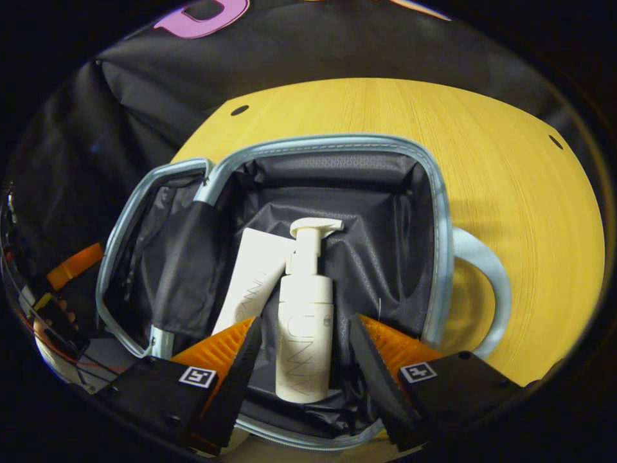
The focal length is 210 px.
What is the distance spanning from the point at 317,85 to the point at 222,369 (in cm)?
64.3

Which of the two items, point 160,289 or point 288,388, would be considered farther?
point 160,289

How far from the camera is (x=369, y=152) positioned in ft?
0.59

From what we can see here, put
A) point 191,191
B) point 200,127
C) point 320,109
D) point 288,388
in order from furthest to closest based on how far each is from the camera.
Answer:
point 200,127, point 320,109, point 191,191, point 288,388

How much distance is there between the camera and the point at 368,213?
0.20 meters

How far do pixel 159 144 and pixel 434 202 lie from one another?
897 millimetres

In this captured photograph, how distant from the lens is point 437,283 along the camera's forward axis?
0.11 meters

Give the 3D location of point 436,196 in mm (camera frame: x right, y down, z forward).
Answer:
(93, -29, 127)

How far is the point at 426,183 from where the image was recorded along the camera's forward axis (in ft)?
0.47

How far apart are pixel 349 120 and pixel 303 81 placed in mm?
337

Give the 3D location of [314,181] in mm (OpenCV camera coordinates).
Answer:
(7, -63, 223)

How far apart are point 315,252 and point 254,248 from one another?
2.12 inches

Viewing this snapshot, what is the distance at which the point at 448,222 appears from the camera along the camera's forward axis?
11.6cm

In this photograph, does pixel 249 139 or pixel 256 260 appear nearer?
pixel 256 260

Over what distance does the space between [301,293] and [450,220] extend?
0.12 metres

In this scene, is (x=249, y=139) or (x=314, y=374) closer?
(x=314, y=374)

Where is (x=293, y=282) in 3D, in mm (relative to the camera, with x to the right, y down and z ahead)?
(-11, 42, 144)

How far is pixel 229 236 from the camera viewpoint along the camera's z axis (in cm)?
21.6

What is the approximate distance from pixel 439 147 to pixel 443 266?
0.804 ft

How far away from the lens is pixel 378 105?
322 mm

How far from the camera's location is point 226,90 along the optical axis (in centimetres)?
51.1

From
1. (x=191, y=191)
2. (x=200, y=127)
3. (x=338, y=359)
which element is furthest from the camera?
(x=200, y=127)

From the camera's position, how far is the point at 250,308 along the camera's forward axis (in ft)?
0.51
